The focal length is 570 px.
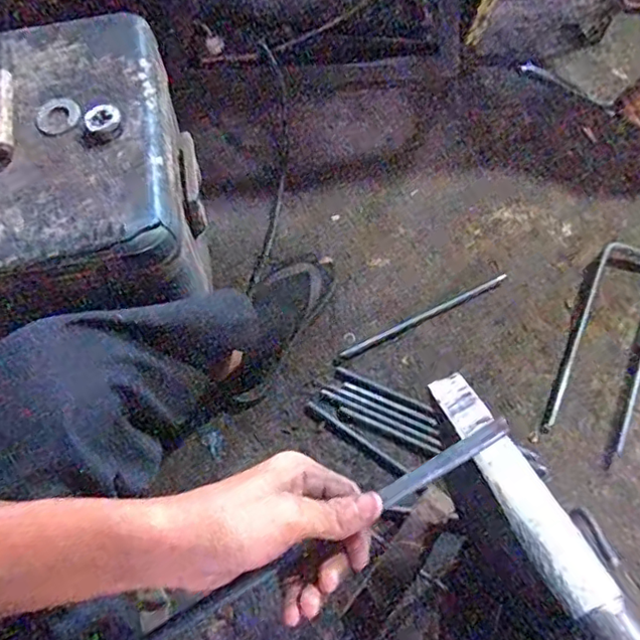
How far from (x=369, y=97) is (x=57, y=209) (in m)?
0.689

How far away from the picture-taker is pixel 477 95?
107.2 centimetres

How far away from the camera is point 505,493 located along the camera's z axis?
45.8 cm

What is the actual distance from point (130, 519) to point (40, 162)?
39.1 centimetres

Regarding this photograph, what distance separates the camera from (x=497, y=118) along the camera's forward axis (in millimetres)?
1059

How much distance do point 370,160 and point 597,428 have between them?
565 mm

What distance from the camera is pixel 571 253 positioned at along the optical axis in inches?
37.33

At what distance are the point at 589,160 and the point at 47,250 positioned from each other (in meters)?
0.925

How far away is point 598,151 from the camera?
40.84 inches

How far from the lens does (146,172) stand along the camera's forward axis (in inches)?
20.70

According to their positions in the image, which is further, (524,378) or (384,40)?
(384,40)

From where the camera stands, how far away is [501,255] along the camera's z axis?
944mm

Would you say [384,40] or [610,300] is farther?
[384,40]

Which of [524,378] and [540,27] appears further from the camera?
[540,27]

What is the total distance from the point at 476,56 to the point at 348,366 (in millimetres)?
685

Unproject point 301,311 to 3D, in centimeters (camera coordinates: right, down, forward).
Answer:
(-2.8, -1.3, 86.0)

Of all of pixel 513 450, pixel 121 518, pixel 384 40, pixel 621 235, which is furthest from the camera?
pixel 384 40

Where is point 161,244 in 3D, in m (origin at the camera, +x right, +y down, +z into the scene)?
(-0.145, -0.070, 0.522)

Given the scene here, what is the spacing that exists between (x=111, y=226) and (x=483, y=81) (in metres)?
0.857

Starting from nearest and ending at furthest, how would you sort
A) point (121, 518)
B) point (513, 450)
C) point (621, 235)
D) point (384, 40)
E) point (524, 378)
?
point (121, 518) < point (513, 450) < point (524, 378) < point (621, 235) < point (384, 40)

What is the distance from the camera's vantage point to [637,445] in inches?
31.64

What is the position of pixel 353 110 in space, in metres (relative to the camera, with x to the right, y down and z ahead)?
(0.062, -0.382, 1.034)

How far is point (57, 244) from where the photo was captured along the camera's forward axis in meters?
0.503
